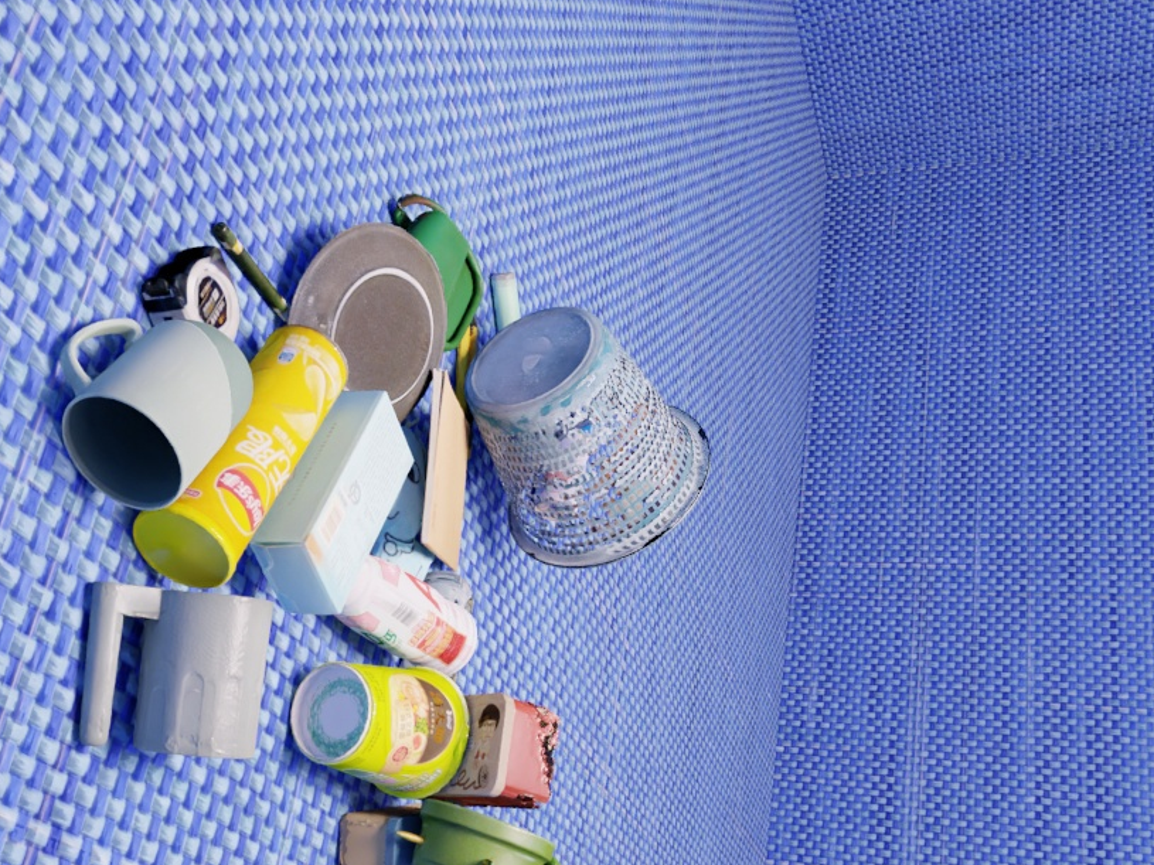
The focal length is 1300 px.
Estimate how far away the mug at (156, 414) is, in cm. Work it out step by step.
Edge pixels: (63, 410), (248, 409)
True size across the view ≈ 11.4 cm
Size in pixels = √((248 − 63)² + (410 − 409)²) = 185 px
Depth = focal length × true size ÷ size in pixels = 1300 × 11.4 ÷ 185 = 80.1 cm
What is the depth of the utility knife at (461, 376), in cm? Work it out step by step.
Edge pixels: (479, 329), (467, 460)
True size across the view ≈ 13.3 cm
Size in pixels = √((479 − 467)² + (460 − 329)²) = 132 px
Depth = focal length × true size ÷ size in pixels = 1300 × 13.3 ÷ 132 = 131.0 cm
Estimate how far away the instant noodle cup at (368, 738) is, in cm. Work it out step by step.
Edge pixels: (289, 728), (469, 728)
True size across the view ≈ 14.5 cm
Size in pixels = 469 − 289 = 180 px
Depth = focal length × true size ÷ size in pixels = 1300 × 14.5 ÷ 180 = 104.7 cm
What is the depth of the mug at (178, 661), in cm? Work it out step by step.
Edge pixels: (83, 662), (263, 682)
True size across the view ≈ 11.6 cm
Size in pixels = √((263 − 83)² + (682 − 662)²) = 181 px
Depth = focal length × true size ÷ size in pixels = 1300 × 11.6 ÷ 181 = 83.3 cm
